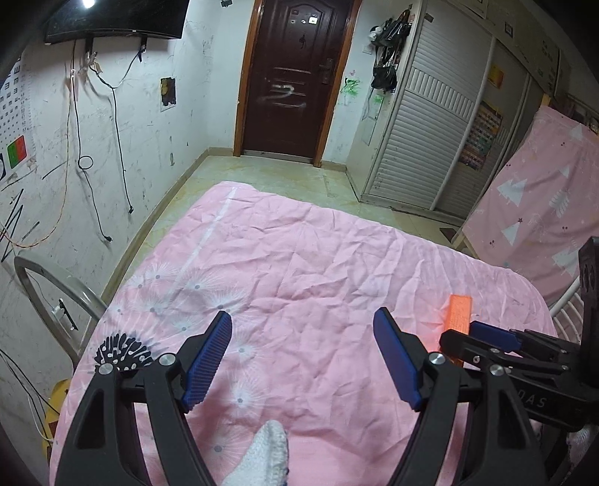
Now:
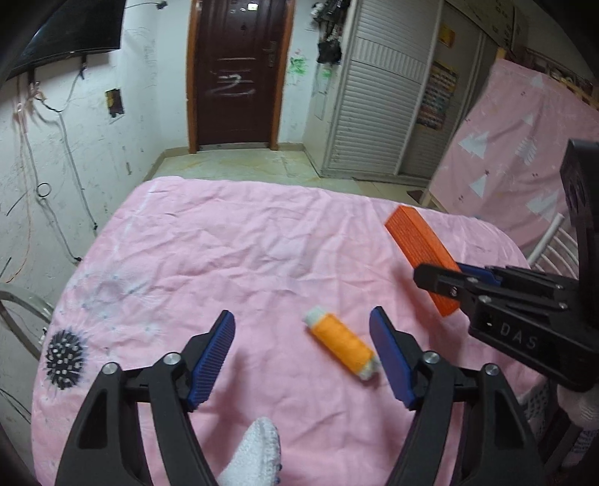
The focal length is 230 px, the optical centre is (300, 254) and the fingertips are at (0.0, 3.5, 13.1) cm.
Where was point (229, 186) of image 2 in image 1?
[315, 211]
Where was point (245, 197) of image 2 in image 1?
[331, 226]
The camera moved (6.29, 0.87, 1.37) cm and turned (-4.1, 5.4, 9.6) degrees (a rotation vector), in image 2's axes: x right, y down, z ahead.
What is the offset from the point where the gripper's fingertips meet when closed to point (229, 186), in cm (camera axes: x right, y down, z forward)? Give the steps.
Match in image 1: (315, 211)
Lens distortion: too large to triangulate
Estimated depth ~ 24.7 cm
Right of the camera ~ -8.1 cm
Down from the camera ~ -7.8 cm
Offset = (right, down, depth) - fingertips = (-8.1, -7.8, 24.7) - (0.0, 3.5, 13.1) = (-8.1, -11.3, 11.6) cm
Between the fingers? no
